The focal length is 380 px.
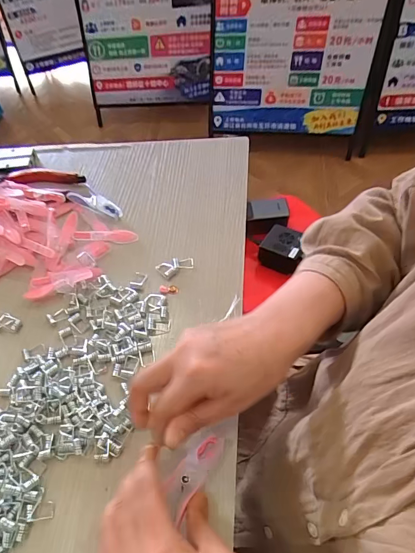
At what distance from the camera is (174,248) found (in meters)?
0.459

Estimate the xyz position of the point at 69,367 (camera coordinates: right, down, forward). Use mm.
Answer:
(-137, 91, 350)

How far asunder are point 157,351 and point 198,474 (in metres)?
0.131

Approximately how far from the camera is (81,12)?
5.806 ft

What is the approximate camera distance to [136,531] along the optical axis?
0.657ft

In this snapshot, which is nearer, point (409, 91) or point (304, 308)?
point (304, 308)

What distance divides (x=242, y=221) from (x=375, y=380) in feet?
0.900

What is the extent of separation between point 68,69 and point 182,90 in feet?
2.675

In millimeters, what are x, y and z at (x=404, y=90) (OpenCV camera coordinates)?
(735, -675, 1691)

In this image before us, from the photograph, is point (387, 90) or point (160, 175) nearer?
point (160, 175)

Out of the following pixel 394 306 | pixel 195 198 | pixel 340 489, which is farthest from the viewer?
pixel 195 198

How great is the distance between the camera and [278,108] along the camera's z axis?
5.600 feet

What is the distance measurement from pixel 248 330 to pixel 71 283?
22.5cm

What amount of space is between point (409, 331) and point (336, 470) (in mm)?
104

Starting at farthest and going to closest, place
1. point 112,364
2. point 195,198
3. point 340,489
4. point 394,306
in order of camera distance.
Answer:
1. point 195,198
2. point 112,364
3. point 394,306
4. point 340,489

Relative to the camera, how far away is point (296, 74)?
1666 millimetres

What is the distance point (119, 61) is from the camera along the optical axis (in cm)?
180.7

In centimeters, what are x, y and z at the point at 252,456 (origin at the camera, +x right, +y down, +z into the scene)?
(5.3, 21.8, 42.8)

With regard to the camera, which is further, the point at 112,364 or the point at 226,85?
the point at 226,85

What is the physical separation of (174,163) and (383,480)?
0.470 m

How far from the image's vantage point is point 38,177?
54.1 cm

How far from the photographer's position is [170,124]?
6.518ft

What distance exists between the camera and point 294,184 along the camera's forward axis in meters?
1.734
